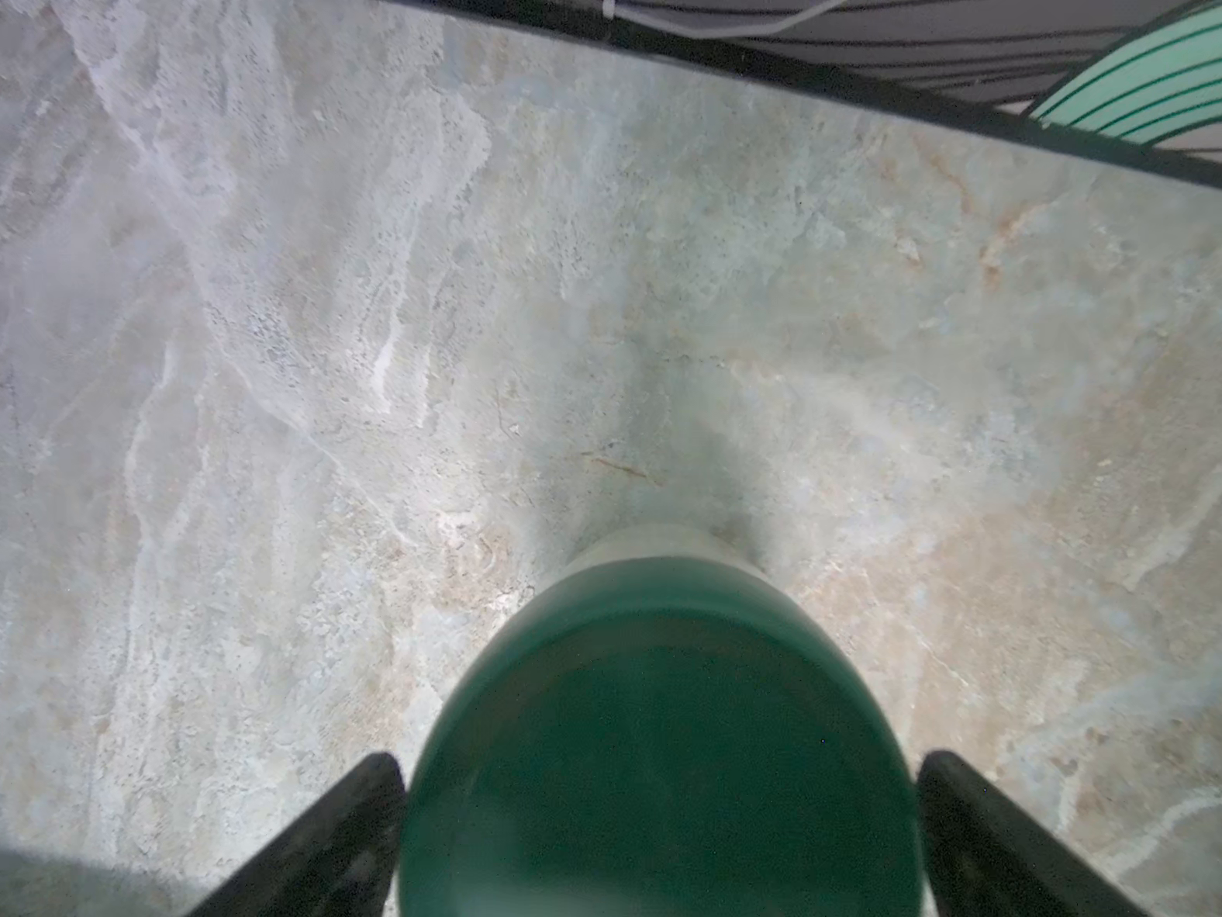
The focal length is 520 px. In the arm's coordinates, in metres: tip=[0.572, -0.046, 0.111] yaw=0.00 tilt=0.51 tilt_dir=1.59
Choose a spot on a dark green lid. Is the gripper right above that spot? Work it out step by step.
Dark green lid: pixel (658, 773)
Spot straight below the gripper: (658, 770)
Offset right in the picture ≈ 0.001 m
Offset up in the picture ≈ 0.008 m
Picture right, in the arm's axes = (cos(yaw), sin(yaw)) = (cos(0.00), sin(0.00)) = (1.000, 0.000)
Picture up, in the arm's axes = (-sin(yaw), cos(yaw)) = (0.000, 1.000)
Move = offset right × picture right + offset up × picture up = 0.001 × (1.000, 0.000) + 0.008 × (0.000, 1.000) = (0.001, 0.008) m
Goal = tip + move = (0.572, -0.046) + (0.001, 0.008) = (0.573, -0.038) m
Distance to move = √(0.001² + 0.008²) = 0.008 m
Lined up (within 0.02 m)? 0.008 < 0.02, so yes
